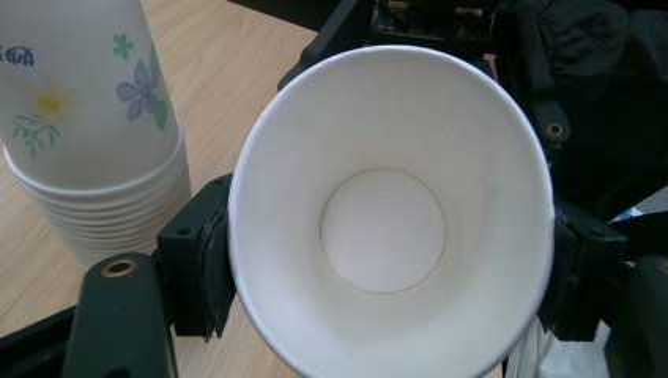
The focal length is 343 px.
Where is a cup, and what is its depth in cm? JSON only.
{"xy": [390, 213], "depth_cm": 12.1}
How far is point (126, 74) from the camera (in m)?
0.13
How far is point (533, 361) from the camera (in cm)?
24.1
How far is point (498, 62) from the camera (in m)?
0.15
